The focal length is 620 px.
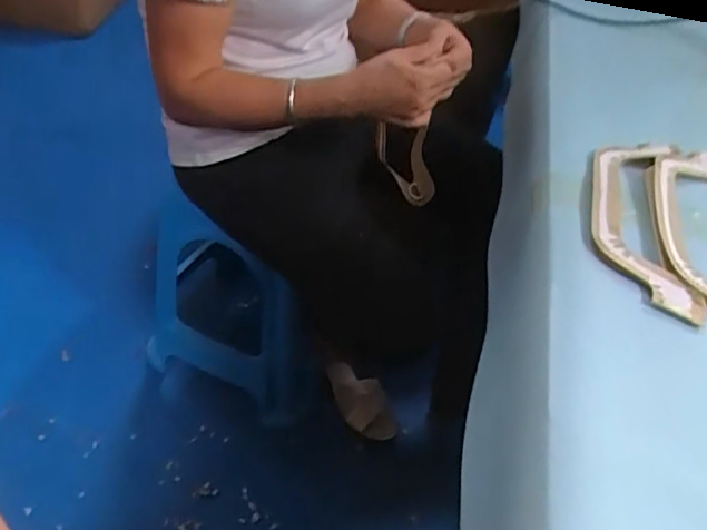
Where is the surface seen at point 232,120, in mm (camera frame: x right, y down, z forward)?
(-151, -179, 761)

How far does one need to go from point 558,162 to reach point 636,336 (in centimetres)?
25.3

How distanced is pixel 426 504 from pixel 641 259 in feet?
2.421

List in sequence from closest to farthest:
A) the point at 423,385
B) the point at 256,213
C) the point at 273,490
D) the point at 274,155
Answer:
the point at 274,155 → the point at 256,213 → the point at 273,490 → the point at 423,385

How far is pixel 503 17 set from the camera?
1206 millimetres

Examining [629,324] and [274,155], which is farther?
[274,155]

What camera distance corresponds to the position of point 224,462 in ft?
3.598

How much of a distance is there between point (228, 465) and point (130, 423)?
20.4 centimetres

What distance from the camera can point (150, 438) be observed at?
1.111 meters

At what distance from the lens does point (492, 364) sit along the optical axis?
0.494 metres

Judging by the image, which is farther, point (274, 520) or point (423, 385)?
point (423, 385)

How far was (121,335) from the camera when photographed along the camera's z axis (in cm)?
147.0

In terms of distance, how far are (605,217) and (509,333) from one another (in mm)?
133

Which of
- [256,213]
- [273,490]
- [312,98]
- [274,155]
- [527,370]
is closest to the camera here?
[527,370]

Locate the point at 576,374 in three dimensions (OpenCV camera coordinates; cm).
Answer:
(14.4, 7.1, 40.5)

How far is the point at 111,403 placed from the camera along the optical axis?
123.7 centimetres

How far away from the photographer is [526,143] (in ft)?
2.314

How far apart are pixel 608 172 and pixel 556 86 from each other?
200mm

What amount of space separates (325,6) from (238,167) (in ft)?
0.807

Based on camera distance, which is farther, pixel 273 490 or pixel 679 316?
pixel 273 490

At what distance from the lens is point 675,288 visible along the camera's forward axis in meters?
0.472

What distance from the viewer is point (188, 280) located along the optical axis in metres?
1.410

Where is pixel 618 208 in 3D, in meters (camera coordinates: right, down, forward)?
(0.231, -0.049, 0.549)
